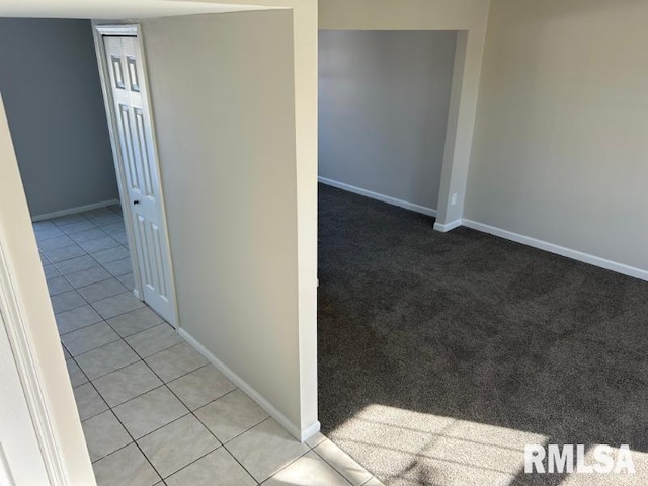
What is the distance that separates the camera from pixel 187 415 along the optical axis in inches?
105

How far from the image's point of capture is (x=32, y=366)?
1.45 meters

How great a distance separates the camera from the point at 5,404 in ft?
4.71

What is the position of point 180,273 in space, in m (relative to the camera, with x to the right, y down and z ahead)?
(-0.95, 0.20, 3.16)

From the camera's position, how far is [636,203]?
4.06m

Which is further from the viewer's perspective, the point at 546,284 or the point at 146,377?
the point at 546,284

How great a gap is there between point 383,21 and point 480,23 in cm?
143

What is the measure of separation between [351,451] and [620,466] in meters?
1.33

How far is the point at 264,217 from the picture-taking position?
2.26 m

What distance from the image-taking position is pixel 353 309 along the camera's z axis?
146 inches

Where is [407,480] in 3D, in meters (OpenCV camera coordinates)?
(0.40, 1.14, 2.29)

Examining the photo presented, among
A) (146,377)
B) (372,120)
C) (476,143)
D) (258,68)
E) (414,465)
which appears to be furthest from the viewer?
(372,120)

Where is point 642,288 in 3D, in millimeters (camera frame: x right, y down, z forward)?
(2712, 384, 4055)

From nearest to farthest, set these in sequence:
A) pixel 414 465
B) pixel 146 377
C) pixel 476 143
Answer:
pixel 414 465
pixel 146 377
pixel 476 143

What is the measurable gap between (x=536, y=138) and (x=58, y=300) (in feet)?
14.7

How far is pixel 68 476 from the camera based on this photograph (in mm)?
1642

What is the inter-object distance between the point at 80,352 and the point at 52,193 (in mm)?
3133

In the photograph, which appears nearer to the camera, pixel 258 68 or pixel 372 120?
pixel 258 68

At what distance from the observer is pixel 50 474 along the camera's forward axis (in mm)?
1600

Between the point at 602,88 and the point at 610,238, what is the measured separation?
51.7 inches

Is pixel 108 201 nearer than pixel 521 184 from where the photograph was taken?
No

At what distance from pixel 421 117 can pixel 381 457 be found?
4041 mm

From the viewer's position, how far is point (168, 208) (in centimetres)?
303
